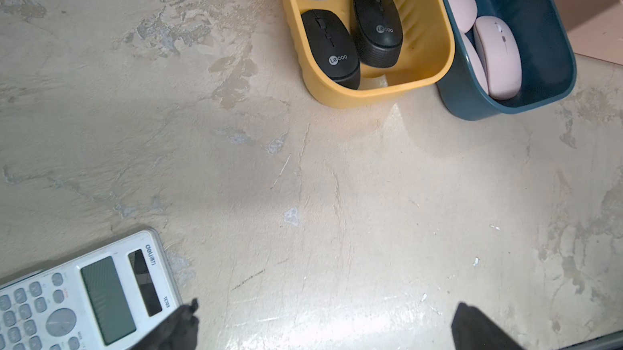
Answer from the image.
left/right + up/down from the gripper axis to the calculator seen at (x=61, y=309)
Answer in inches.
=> It's 8 inches left and 4 inches down.
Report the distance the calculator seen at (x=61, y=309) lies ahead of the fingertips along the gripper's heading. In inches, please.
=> 3 inches along the approach axis.
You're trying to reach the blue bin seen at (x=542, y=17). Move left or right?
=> Right, judging by the image.
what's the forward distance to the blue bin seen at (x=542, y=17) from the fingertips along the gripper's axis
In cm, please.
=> About 32 centimetres, forward only.
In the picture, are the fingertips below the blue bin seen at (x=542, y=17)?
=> Yes.
